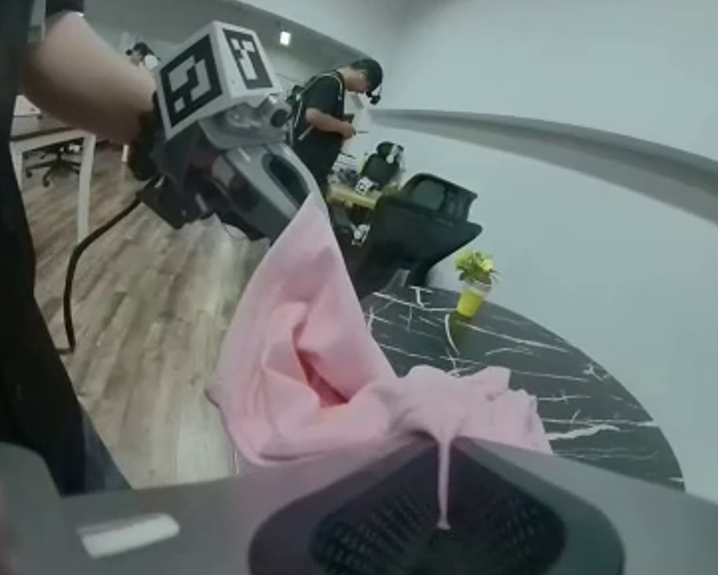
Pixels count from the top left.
### i need the depth for the point at (x=351, y=42)
3.117 m

### What's the z-distance of the point at (x=237, y=355) from the camera?
0.166 m

### camera to the point at (x=430, y=150) distance pls
2.295 m

### How far does the camera sit from the point at (x=617, y=500)?
0.043 m

